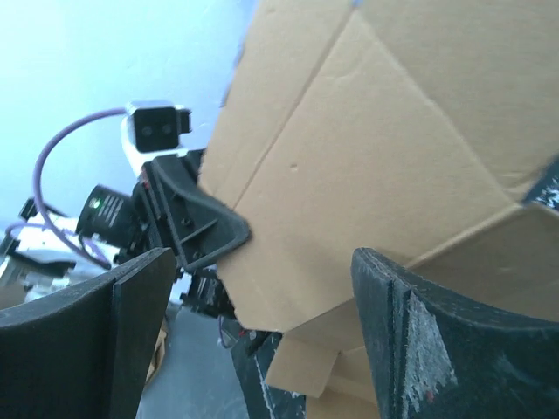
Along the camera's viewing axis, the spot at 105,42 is 67.9 centimetres out.
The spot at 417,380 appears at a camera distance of 8.5 centimetres.
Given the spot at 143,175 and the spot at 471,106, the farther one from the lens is the spot at 143,175.
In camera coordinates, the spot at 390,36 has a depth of 10.9 centimetres.
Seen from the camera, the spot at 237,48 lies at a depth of 75.3 centimetres.
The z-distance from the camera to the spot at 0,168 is 72.7 centimetres.
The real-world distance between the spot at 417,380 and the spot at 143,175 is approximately 26.8 centimetres.
